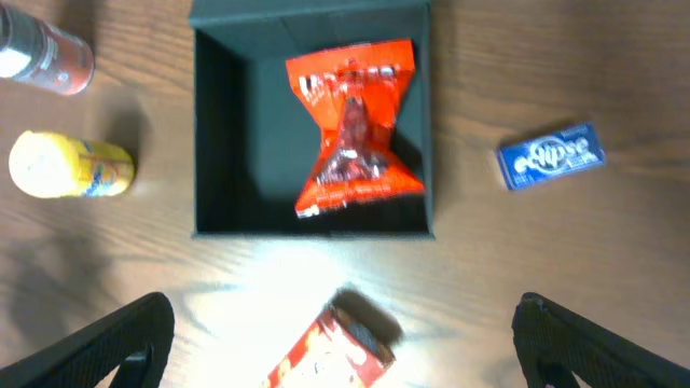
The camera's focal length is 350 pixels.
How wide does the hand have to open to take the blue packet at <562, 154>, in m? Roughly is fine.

It's about 0.04 meters across.

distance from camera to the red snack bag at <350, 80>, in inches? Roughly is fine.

Looks like 12 inches.

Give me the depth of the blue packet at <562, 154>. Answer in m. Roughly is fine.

Somewhere near 0.30 meters.

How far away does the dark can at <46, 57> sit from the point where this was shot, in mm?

Approximately 348 millimeters.

